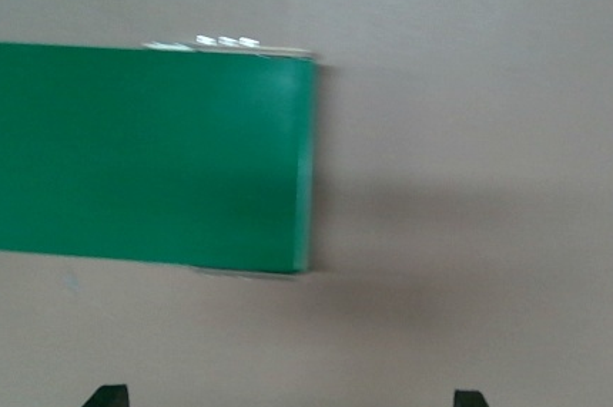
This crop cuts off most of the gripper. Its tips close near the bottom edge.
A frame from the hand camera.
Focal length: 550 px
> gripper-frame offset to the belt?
Left: 6 inches, up: 3 inches, forward: 9 inches.
